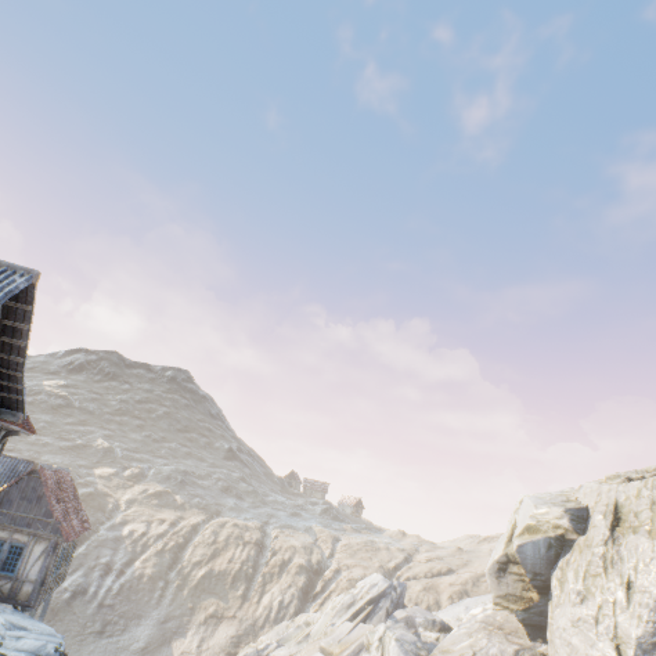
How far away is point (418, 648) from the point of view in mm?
30300

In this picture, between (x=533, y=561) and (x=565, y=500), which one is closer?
(x=533, y=561)

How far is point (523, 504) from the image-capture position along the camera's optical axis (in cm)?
3429

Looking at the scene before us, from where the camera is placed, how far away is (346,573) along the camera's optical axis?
170ft

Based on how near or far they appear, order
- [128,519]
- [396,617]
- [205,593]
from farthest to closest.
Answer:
[128,519] → [205,593] → [396,617]

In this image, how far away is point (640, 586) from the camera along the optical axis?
21751mm

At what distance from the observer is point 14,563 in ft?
58.8

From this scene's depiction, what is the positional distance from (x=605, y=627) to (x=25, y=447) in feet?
239

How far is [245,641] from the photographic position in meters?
38.7

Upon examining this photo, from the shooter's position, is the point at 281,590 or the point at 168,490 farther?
the point at 168,490

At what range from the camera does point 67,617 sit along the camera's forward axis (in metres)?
34.8

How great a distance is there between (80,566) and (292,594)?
73.7ft

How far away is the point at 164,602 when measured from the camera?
4104cm

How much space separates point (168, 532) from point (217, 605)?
14658mm

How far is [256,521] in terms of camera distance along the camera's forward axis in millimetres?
65342

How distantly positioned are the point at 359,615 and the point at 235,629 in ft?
42.4

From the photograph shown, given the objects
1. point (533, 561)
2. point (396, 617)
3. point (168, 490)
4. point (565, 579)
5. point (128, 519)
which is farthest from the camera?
point (168, 490)

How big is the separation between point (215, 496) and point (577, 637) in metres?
61.5

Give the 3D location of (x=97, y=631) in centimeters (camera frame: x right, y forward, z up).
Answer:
(-2029, 3468, -2673)

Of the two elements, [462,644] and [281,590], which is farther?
[281,590]

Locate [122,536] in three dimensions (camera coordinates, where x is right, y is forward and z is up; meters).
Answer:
(-24.96, 49.05, -25.28)

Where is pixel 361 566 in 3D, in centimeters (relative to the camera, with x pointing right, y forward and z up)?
(404, 5491, -3083)

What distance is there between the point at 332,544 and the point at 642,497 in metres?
47.5
